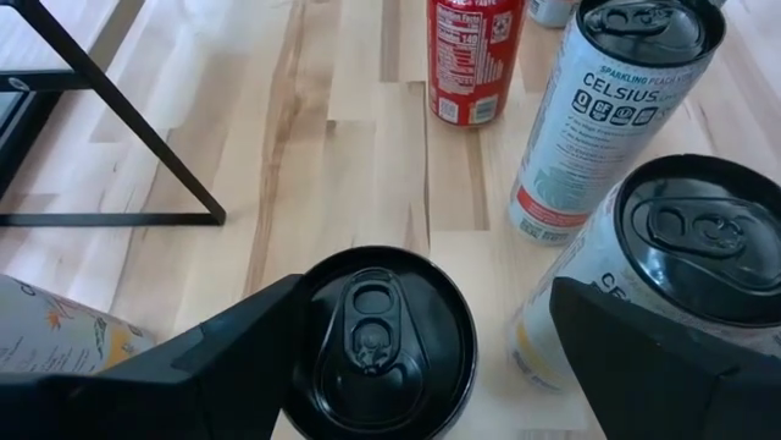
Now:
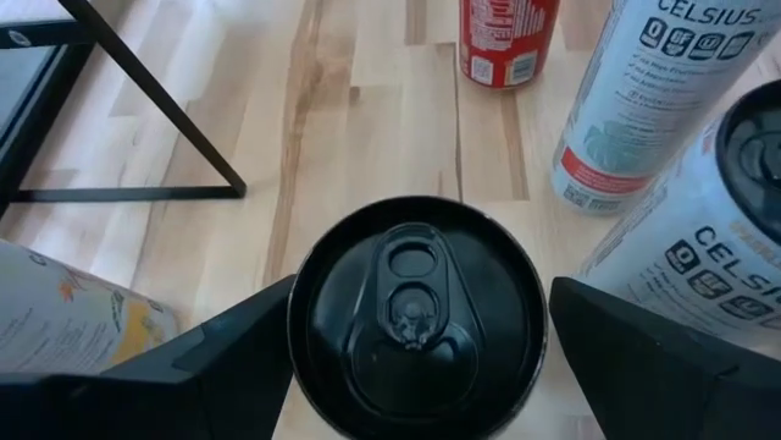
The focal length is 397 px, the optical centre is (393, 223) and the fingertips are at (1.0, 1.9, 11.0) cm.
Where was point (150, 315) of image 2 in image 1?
[131, 340]
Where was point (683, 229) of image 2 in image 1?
[594, 273]
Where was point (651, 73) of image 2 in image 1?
[582, 133]
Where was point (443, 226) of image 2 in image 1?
[399, 271]
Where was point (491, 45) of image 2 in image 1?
[455, 89]
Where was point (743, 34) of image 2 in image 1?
[650, 108]
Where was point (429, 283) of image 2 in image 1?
[385, 319]
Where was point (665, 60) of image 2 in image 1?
[593, 123]
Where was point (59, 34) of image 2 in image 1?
[55, 82]
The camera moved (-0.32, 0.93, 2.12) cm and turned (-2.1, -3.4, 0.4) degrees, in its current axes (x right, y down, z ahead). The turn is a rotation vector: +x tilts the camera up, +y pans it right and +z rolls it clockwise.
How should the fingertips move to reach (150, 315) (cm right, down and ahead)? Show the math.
Match in image 1: (131, 340)
Lens distortion: small, but the parallax is too slight for a reliable depth
Estimated depth ≈ 22.6 cm
Right of the camera ≈ -14.0 cm
Down from the camera ≈ 5.3 cm
From the fingertips = (right, down, depth) - fingertips = (-14.0, 5.3, 22.6) - (1.0, 1.9, 11.0) = (-15.0, 3.4, 11.6) cm
Between the fingers? no
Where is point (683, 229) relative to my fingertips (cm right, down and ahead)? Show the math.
Match in image 1: (594, 273)
Lens distortion: small
Without the rotation = (594, 273) rotated by (2.1, 3.4, -0.4) degrees = (624, 258)
Parallax in x = 624 - 683 = -59 px
Pixels from centre = 624 - 393 = 231 px
Depth = (focal length × move right - pixels from centre × move ahead) / parallax = (397 × (-0.32) - 231 × 2.12) / (-59) = (-127.04 - 489.72) / (-59) = -616.76 / (-59) = 10.5 cm
Right of the camera = (x - centre x) × depth / focal length = (683 - 393) × 10.5 / 397 = 7.7 cm
Down from the camera = (y - centre y) × depth / focal length = (229 - 223) × 10.5 / 397 = 0.2 cm
From the fingertips = (right, down, depth) - fingertips = (7.7, 0.2, 10.5) - (1.0, 1.9, 11.0) = (6.7, -1.7, -0.5) cm
Between the fingers? no
